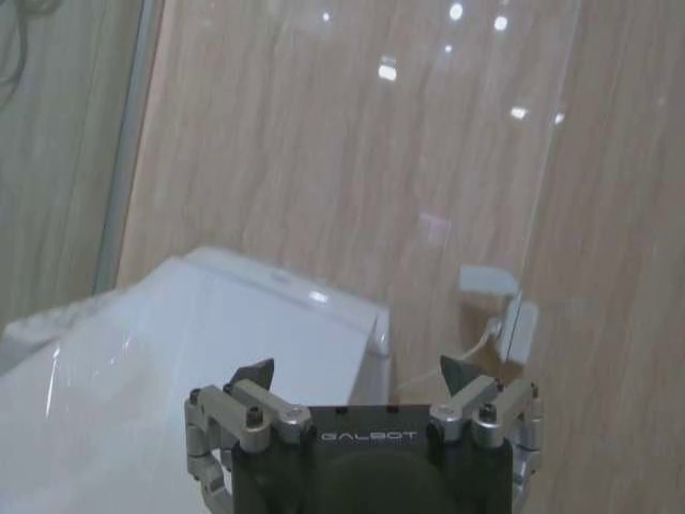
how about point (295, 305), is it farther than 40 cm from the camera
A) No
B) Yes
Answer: B
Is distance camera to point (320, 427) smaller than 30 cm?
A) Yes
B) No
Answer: A
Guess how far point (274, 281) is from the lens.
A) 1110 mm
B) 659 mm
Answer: B
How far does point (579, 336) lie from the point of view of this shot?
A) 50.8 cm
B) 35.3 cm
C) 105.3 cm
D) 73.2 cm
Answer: A
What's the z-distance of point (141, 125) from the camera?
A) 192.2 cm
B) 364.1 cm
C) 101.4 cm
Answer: C
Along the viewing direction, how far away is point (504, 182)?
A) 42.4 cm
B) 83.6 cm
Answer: B
